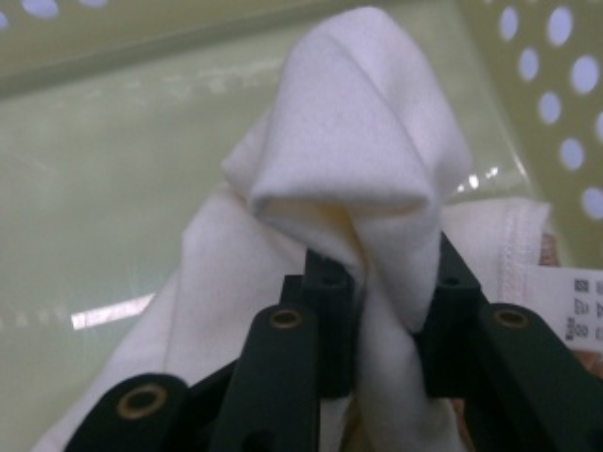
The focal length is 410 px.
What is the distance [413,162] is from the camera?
0.210ft

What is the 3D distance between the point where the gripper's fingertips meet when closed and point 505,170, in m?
0.056

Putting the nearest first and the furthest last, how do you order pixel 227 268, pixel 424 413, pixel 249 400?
pixel 249 400
pixel 424 413
pixel 227 268

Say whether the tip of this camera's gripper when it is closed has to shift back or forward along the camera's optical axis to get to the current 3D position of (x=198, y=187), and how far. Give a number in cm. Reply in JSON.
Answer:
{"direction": "forward", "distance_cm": 2.0}

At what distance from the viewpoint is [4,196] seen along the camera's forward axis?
0.448ft

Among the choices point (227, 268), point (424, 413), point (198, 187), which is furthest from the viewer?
point (198, 187)

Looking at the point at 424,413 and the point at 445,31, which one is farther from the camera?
the point at 445,31

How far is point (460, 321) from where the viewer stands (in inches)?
2.92

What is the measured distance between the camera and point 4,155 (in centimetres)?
14.0

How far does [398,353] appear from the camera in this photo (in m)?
0.079

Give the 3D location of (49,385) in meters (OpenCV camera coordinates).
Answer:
(-0.070, 0.045, 0.121)

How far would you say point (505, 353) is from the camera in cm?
6.0

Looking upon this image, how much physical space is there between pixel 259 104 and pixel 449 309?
0.096m

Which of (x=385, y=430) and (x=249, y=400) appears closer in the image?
(x=249, y=400)

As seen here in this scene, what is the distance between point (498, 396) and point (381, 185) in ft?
0.119

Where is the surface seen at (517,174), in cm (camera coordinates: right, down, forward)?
(7.0, -1.7, 12.7)

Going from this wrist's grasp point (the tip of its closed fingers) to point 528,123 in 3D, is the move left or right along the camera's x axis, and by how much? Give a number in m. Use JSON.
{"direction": "right", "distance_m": 0.051}

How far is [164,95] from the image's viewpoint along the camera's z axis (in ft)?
0.468

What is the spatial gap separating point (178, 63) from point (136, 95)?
0.018 meters

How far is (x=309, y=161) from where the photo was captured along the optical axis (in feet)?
0.214

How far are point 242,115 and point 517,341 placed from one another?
0.109 metres

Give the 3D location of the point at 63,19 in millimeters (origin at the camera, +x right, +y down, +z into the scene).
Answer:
(-75, -65, 135)

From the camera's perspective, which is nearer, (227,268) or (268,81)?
(227,268)

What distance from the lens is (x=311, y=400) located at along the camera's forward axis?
5.4 centimetres

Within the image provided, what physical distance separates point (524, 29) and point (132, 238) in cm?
13.3

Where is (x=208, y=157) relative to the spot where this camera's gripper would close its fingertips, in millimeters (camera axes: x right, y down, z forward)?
(-50, -30, 24)
